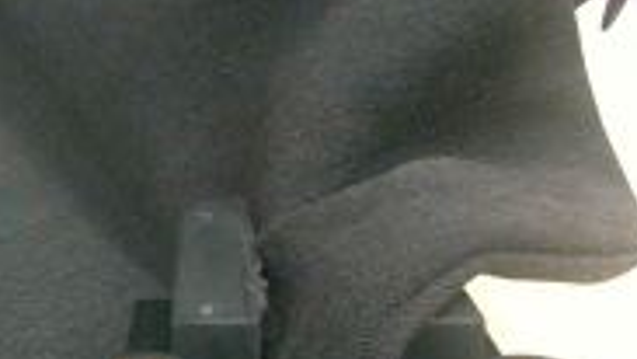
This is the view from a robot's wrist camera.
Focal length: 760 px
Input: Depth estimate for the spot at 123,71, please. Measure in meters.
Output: 0.114 meters
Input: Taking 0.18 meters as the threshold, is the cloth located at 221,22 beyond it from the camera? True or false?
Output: False
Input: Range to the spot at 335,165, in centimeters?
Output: 9.4 centimeters
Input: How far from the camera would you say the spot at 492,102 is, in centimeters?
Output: 9.6 centimeters
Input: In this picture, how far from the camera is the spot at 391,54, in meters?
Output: 0.093 meters
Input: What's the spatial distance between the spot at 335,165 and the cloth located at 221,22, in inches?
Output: 1.1 inches
